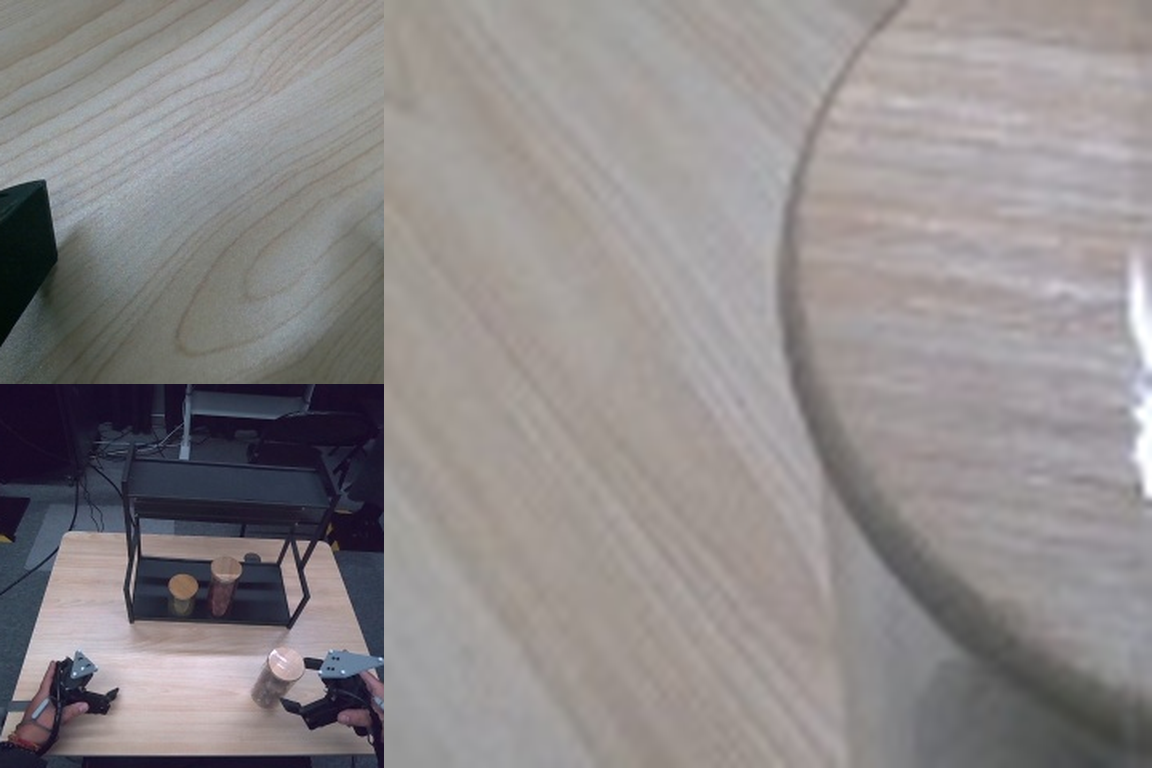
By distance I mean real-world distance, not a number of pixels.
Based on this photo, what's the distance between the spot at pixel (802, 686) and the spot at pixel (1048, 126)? approx. 165 mm
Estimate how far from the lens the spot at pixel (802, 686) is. approx. 258 mm
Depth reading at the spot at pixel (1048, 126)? approx. 107 mm
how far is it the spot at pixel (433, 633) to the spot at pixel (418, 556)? approx. 15 mm
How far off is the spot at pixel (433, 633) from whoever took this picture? approx. 269 mm
